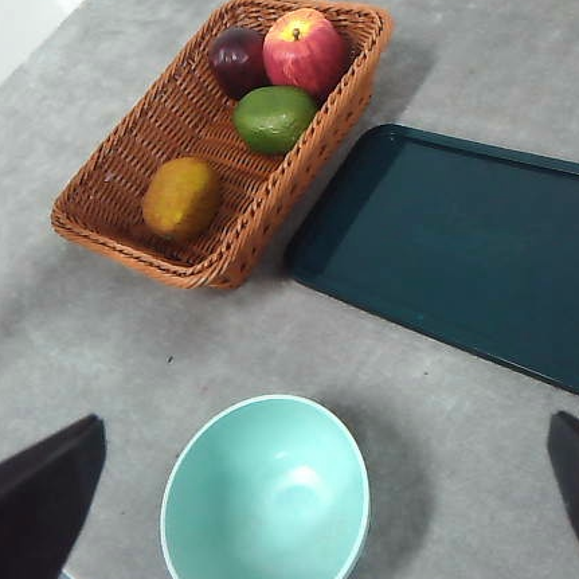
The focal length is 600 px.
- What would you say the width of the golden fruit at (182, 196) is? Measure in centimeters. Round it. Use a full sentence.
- The true width of the golden fruit at (182, 196) is 6 centimeters.
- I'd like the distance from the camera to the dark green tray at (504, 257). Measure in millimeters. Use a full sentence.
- The dark green tray at (504, 257) has a depth from the camera of 419 millimeters.
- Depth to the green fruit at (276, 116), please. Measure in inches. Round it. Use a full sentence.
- In this image, the depth of the green fruit at (276, 116) is roughly 19 inches.
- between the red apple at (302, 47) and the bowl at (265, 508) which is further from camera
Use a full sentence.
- Ranking the red apple at (302, 47) and the bowl at (265, 508) by depth, the farther comes out as the red apple.
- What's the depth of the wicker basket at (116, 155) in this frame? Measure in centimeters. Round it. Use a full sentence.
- The wicker basket at (116, 155) sits 53 centimeters from the camera.
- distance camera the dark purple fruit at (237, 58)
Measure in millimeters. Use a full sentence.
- Seen from the camera, the dark purple fruit at (237, 58) lies at a depth of 526 millimeters.
